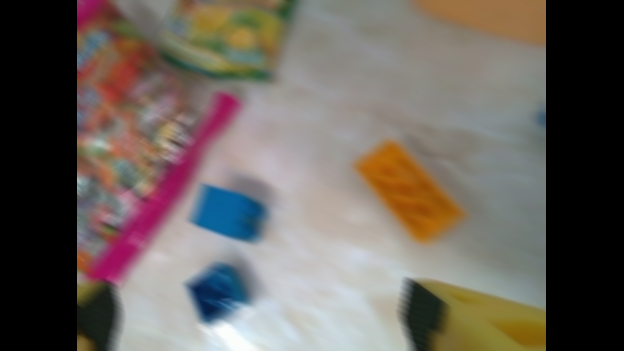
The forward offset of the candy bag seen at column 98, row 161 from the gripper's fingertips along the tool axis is 210mm.
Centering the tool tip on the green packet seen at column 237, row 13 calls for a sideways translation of 19mm to the left.
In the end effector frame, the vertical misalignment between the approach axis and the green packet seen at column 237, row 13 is 58mm up.
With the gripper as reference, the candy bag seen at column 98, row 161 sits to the left.
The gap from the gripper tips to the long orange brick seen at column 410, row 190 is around 158mm.
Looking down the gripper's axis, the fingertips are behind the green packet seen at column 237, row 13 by 272mm.
